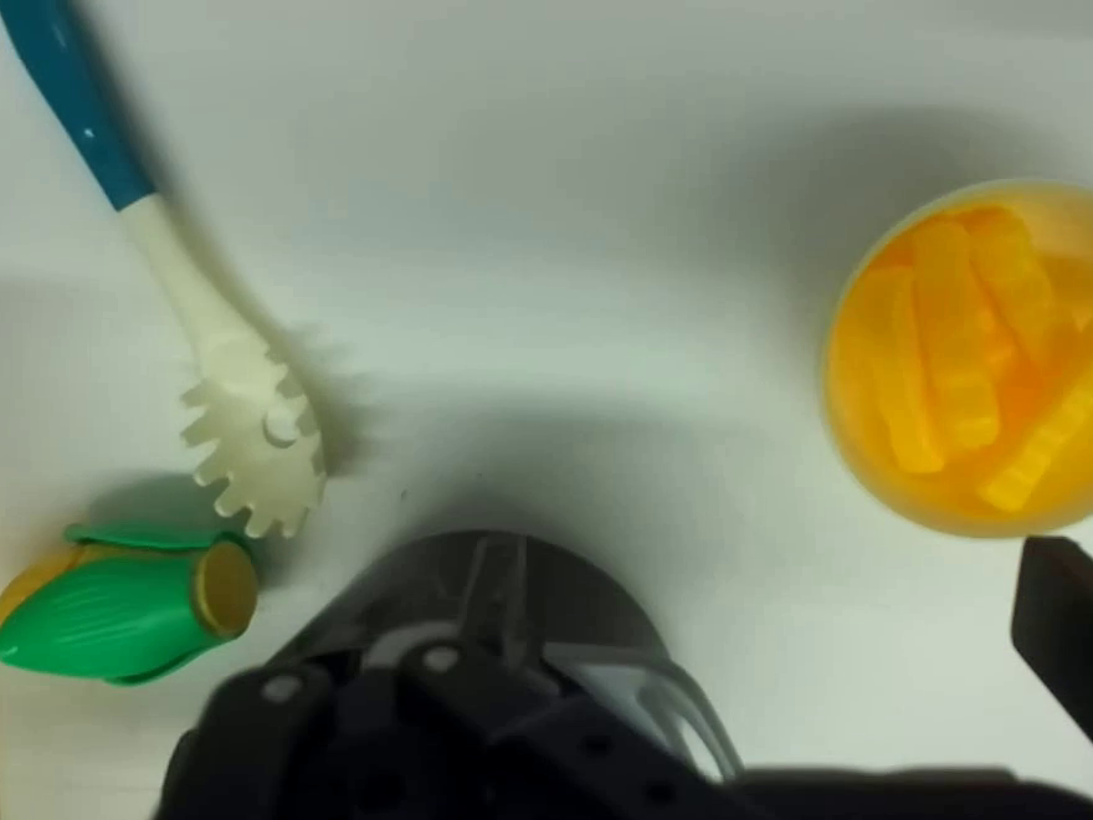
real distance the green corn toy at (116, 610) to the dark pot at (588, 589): 12.4 cm
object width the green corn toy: 4.5 cm
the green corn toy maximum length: 6.7 cm
